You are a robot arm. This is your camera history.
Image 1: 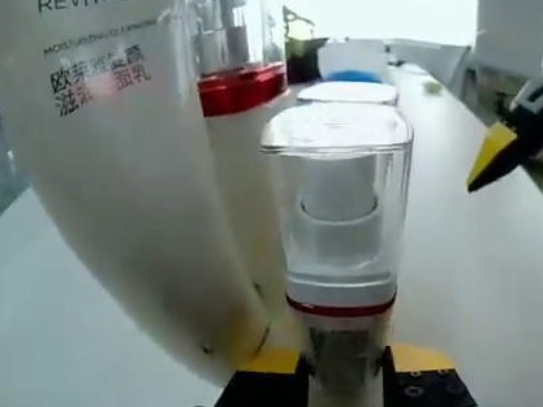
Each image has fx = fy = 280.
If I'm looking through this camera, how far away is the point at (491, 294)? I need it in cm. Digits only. 12.5
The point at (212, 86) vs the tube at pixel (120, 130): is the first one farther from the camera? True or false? true
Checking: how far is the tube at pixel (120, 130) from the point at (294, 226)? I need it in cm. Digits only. 4.2
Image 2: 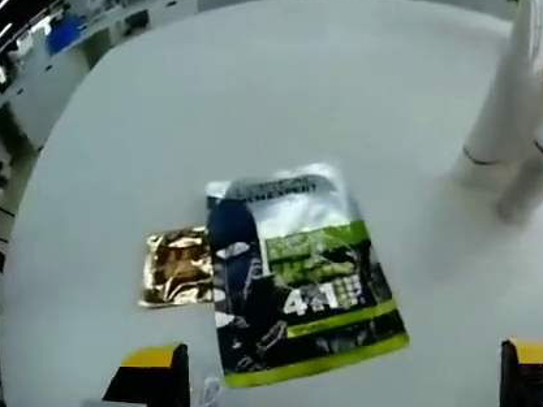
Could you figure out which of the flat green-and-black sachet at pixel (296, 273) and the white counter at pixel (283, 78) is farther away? white counter
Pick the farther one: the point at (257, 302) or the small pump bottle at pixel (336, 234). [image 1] point at (257, 302)
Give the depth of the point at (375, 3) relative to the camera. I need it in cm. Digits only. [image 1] 153.0
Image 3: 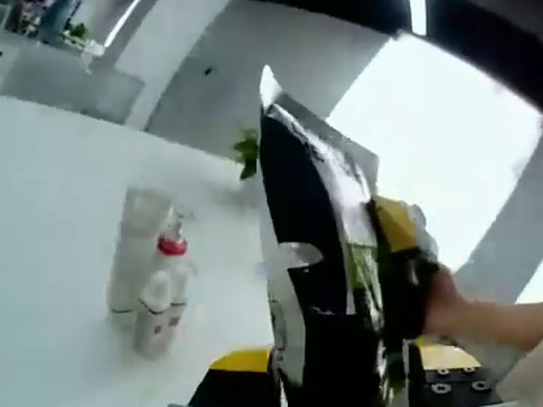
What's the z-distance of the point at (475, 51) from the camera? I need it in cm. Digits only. 182.6
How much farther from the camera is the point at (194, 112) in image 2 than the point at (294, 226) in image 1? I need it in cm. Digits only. 26.1
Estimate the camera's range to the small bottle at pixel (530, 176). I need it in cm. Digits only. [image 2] 13.3
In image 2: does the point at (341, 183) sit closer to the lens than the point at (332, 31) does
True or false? true
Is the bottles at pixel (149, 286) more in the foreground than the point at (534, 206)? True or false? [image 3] true
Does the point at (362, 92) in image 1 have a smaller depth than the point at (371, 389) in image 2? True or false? true
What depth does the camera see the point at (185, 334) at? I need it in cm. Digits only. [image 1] 7.1
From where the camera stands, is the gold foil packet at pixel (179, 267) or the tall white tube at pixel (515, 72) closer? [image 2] tall white tube
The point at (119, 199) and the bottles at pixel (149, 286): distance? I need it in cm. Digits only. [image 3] 38.9
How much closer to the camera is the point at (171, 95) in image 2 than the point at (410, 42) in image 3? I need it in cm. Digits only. 176.6
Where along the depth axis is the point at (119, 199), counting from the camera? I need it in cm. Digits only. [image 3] 56.1
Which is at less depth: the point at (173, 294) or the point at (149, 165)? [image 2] point at (173, 294)
